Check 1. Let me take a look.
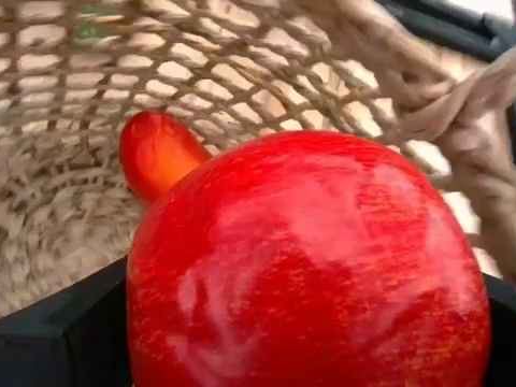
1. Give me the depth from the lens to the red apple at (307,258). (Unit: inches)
2.4 in
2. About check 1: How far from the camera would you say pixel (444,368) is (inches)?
2.4 in
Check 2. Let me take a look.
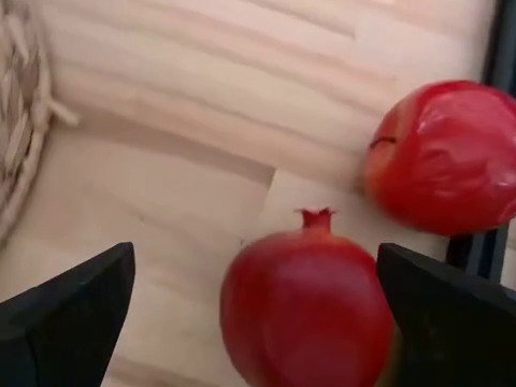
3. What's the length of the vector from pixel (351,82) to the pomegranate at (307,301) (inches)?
6.5 in
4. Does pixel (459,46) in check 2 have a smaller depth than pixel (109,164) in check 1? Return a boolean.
true
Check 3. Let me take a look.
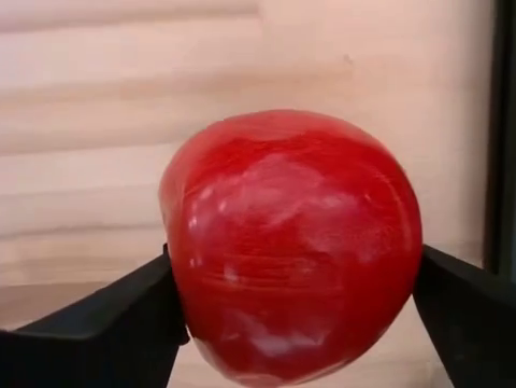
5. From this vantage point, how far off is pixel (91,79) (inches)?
6.0 in
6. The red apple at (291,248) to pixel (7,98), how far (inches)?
6.1 in
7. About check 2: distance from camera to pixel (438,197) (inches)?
6.6 in
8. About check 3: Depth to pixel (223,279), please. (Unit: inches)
3.0 in
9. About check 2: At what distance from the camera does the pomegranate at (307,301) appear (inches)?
5.5 in
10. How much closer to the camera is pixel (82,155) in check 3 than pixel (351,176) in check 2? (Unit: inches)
2.7 in
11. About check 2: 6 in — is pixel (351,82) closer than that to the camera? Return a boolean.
false
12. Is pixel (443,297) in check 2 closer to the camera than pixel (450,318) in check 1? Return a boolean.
false
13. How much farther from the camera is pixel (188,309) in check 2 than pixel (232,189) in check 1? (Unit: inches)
5.1 in
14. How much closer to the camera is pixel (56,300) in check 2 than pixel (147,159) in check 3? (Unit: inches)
3.7 in
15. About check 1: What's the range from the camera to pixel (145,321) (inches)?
2.7 in
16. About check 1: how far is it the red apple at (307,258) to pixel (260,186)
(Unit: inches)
0.6 in
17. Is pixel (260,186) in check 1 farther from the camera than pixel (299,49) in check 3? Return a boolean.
false
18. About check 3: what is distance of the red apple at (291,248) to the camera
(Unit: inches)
2.9 in
